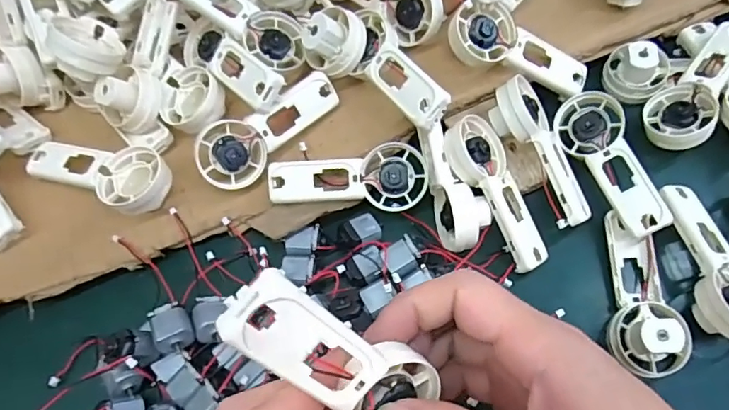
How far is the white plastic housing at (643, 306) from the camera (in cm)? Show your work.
Edges: (606, 213), (671, 374)
Actual span ≈ 9.5 cm
Span in pixels = sqrt((671 - 606)^2 + (374 - 213)^2) = 174 px
Focal length ≈ 520 px
Depth = focal length * actual span / span in pixels = 520 * 9.5 / 174 = 28.4 cm
